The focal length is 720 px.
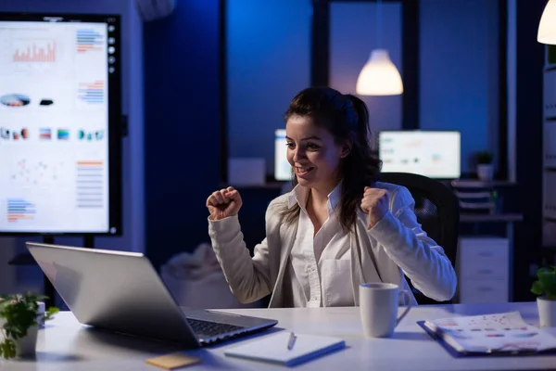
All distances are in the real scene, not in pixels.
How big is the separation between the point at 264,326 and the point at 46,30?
5.60 feet

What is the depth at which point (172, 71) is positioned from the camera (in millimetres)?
5422

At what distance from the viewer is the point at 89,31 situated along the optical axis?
2.71 metres

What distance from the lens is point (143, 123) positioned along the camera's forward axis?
5.33 meters

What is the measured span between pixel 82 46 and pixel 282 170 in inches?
111

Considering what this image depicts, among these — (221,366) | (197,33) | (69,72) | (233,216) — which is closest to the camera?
(221,366)

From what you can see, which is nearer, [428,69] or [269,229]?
[269,229]

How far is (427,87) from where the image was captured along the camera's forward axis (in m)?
5.76

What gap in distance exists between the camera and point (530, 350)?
1.29 metres

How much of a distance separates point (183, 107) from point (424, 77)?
1929 millimetres

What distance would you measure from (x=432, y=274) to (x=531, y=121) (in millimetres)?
4333

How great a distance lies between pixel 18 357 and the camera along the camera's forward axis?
1.33 m

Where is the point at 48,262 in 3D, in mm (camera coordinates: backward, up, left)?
(-1505, -161, 477)

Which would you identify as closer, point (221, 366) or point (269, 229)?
point (221, 366)

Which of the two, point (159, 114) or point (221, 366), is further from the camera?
point (159, 114)

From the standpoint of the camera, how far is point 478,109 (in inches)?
229

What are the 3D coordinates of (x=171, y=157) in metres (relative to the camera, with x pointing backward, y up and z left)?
(-5.46, 0.21, 0.80)

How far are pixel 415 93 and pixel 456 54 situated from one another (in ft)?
1.52

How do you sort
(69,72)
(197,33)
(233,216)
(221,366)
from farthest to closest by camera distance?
1. (197,33)
2. (69,72)
3. (233,216)
4. (221,366)

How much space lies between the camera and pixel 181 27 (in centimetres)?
542

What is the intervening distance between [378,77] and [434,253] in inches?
135

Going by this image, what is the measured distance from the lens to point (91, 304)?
1.49m

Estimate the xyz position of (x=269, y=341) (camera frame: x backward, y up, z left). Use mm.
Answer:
(-1366, -295, 17)
